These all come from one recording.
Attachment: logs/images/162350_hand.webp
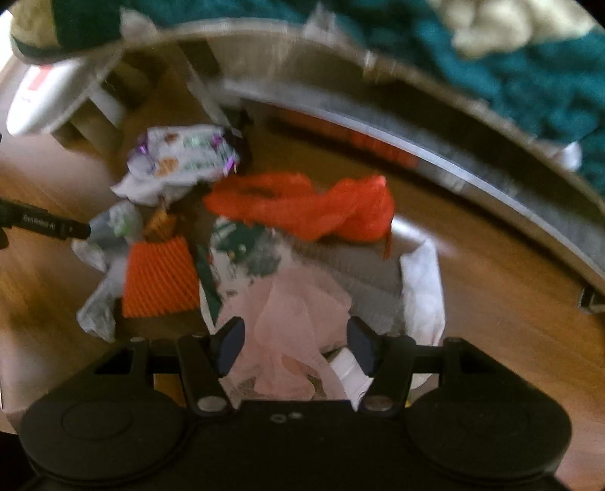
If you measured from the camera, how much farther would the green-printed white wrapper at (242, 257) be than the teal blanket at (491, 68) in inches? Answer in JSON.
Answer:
{"value_in": 8.3}
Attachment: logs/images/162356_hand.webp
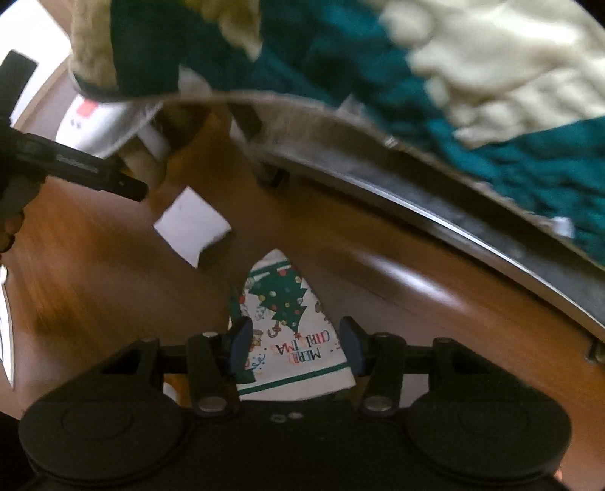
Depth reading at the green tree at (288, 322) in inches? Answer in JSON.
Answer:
{"value_in": 12.2}
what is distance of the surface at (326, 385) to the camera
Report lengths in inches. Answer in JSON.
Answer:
{"value_in": 11.2}
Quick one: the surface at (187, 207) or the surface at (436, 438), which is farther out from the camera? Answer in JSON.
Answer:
{"value": "surface at (187, 207)"}
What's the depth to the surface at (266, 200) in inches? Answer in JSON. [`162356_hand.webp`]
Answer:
{"value_in": 15.2}
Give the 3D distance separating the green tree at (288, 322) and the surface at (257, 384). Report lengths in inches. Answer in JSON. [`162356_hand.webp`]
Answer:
{"value_in": 3.2}
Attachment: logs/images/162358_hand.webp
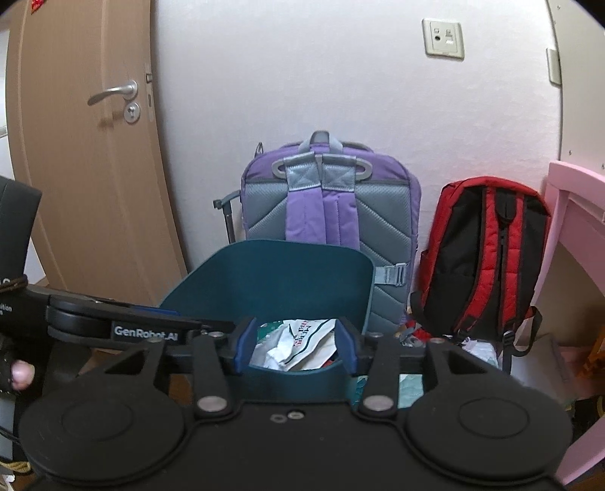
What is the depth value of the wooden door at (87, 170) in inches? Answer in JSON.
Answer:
{"value_in": 25.5}
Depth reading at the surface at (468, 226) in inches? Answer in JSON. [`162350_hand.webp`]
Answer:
{"value_in": 11.3}
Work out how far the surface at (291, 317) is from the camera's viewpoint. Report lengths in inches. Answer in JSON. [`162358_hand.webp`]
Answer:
{"value_in": 18.3}
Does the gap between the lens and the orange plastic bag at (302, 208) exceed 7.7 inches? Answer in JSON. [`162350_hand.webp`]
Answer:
{"value": true}
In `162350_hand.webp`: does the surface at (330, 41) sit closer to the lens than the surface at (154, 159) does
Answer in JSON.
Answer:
{"value": true}
